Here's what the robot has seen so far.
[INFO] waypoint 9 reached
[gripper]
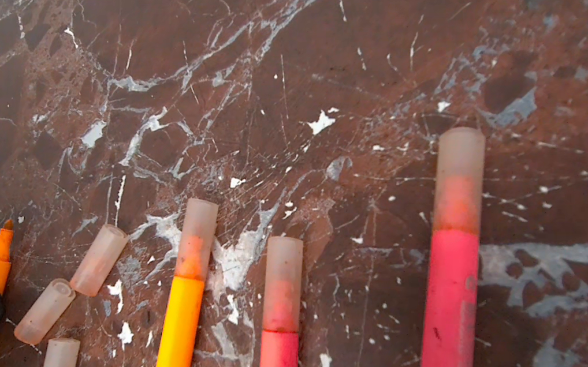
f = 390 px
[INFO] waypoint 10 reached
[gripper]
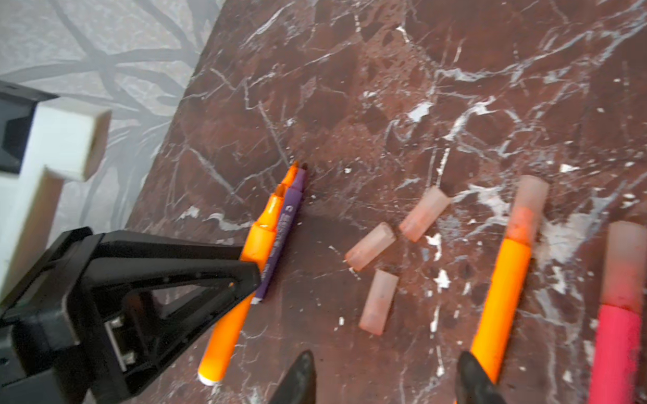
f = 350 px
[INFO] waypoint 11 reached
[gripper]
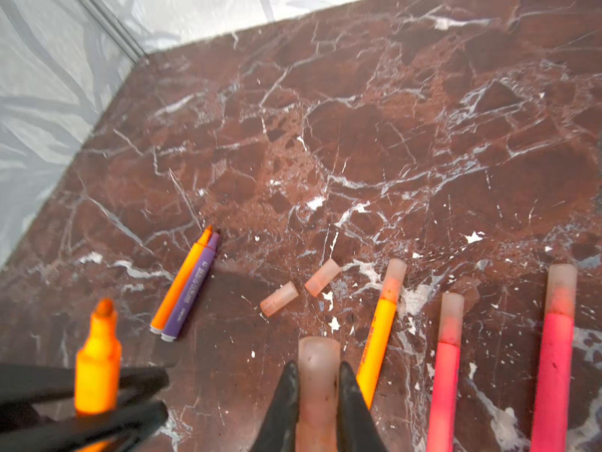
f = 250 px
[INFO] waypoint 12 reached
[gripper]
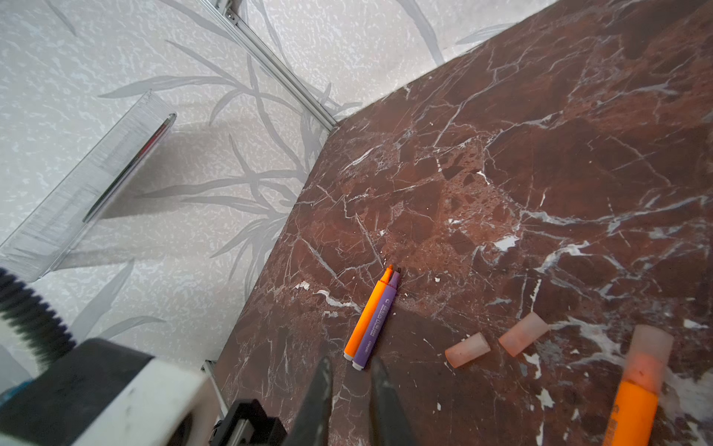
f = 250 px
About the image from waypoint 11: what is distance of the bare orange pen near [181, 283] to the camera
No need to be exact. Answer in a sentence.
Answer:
Measured from the camera, the bare orange pen near [181, 283] is 292 mm away.
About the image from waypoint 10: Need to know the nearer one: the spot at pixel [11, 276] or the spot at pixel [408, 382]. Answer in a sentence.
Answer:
Measured from the camera, the closer of the spot at pixel [11, 276] and the spot at pixel [408, 382] is the spot at pixel [11, 276].
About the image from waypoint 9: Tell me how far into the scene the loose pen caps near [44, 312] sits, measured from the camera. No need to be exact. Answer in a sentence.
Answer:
The camera's distance to the loose pen caps near [44, 312] comes out to 207 mm.
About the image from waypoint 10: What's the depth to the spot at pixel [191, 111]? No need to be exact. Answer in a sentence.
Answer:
From where the picture was taken, the spot at pixel [191, 111] is about 630 mm away.
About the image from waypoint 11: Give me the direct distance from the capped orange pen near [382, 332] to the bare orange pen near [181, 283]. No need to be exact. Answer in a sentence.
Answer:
distance from the capped orange pen near [382, 332] to the bare orange pen near [181, 283] is roughly 220 mm
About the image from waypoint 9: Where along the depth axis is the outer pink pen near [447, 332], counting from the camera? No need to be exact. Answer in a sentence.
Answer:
Seen from the camera, the outer pink pen near [447, 332] lies at a depth of 128 mm.
